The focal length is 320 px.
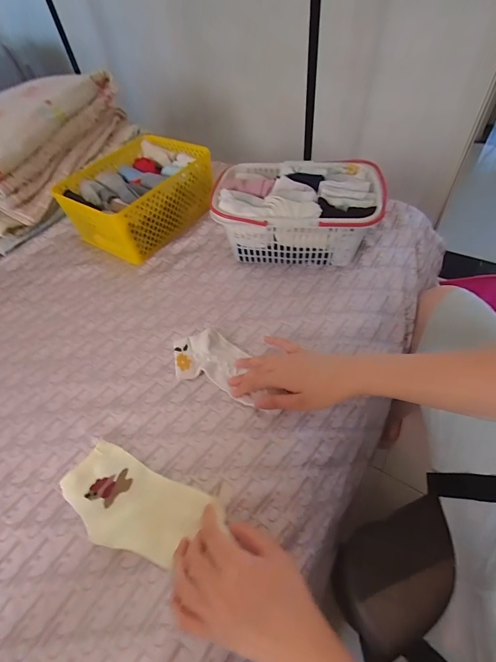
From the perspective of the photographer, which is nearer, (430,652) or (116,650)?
(116,650)

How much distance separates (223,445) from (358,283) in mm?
346

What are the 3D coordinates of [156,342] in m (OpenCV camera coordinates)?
(-0.146, 0.018, 0.510)

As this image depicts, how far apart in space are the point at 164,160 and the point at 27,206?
0.300m

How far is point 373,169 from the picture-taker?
21.34 inches

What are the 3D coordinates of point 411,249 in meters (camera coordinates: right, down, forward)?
(0.302, -0.150, 0.592)

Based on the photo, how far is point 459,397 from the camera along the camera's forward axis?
35.2 centimetres

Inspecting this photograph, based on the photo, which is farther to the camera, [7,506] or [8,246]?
[8,246]

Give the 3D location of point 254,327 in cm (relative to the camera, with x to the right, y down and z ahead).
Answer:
(1.0, -0.5, 51.0)

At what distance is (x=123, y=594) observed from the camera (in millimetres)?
320

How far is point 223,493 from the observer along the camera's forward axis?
37.2 cm

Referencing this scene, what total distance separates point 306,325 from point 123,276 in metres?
0.358

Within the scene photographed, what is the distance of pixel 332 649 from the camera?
267mm

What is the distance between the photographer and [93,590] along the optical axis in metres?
0.324

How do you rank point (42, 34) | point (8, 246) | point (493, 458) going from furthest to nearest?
point (42, 34) > point (8, 246) > point (493, 458)

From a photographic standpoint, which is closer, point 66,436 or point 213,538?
point 213,538

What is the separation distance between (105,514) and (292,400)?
0.246 meters

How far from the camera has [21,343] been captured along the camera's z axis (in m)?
0.533

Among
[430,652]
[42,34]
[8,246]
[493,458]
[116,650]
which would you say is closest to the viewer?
[116,650]

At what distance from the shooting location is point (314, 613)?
28.0 centimetres

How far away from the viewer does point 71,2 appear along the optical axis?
1.182m

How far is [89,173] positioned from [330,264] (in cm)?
53.6

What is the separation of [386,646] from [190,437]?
1.167 ft
